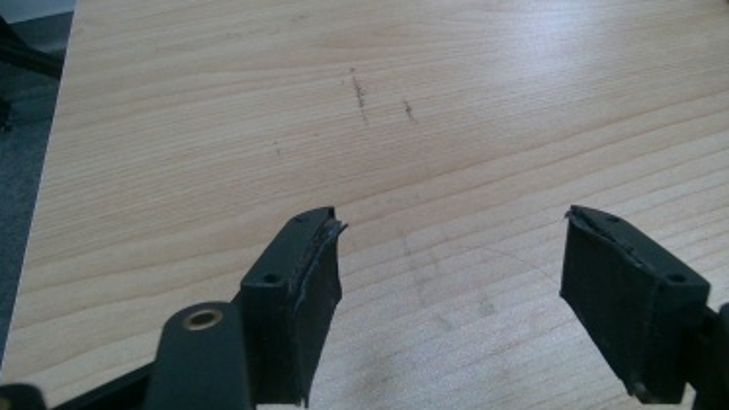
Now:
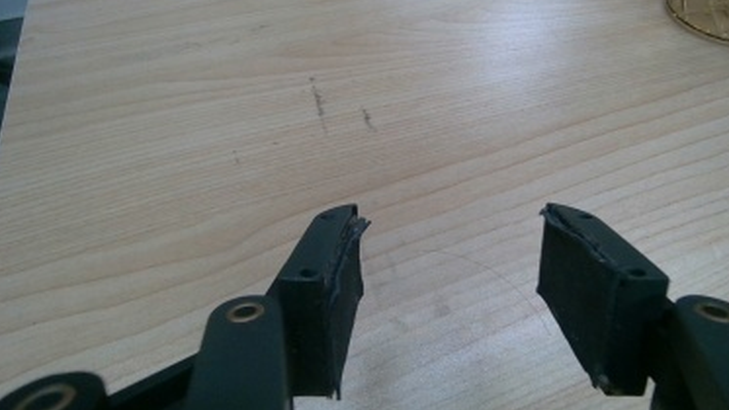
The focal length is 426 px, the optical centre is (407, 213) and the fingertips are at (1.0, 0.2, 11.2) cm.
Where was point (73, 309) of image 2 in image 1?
[120, 296]
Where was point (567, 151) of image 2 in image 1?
[619, 146]
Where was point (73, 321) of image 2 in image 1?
[120, 307]
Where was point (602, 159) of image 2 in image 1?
[656, 155]
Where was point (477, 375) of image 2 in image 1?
[523, 378]
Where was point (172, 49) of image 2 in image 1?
[215, 40]
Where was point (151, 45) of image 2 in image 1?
[194, 36]
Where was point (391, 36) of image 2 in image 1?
[433, 26]
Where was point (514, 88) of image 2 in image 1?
[561, 80]
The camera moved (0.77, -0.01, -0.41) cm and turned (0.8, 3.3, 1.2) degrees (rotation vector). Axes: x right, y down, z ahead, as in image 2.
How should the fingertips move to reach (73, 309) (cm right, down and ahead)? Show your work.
Same point in image 1: (120, 296)
Lens distortion: small, but the parallax is too slight for a reliable depth
Estimated depth ≈ 15.8 cm
Right of the camera = (x - centre x) * depth / focal length = (73 - 407) * 15.8 / 426 = -12.4 cm
Down from the camera = (y - centre y) * depth / focal length = (309 - 213) * 15.8 / 426 = 3.6 cm
From the fingertips = (right, down, depth) - fingertips = (-12.4, 3.6, 15.8) - (1.0, 0.2, 11.2) = (-13.4, 3.4, 4.6) cm
Would the fingertips close on that exact spot? no
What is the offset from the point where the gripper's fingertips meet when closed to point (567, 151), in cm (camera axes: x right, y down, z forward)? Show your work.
Same point in image 1: (619, 146)
Lens distortion: small
With the camera's turn undone = (619, 146) rotated by (-0.8, -3.3, -1.2) degrees = (587, 150)
Parallax in x = 587 - 567 = 20 px
Pixels from centre = 587 - 407 = 180 px
Depth = (focal length * move right - pixels from centre * move ahead) / parallax = (426 * 0.77 - 180 * (-0.41)) / 20 = (328.02 - (-73.8)) / 20 = 401.82 / 20 = 20.1 cm
Right of the camera = (x - centre x) * depth / focal length = (567 - 407) * 20.1 / 426 = 7.5 cm
Down from the camera = (y - centre y) * depth / focal length = (151 - 213) * 20.1 / 426 = -2.9 cm
From the fingertips = (right, down, depth) - fingertips = (7.5, -2.9, 20.1) - (1.0, 0.2, 11.2) = (6.5, -3.1, 8.9) cm
Would the fingertips close on that exact spot? no
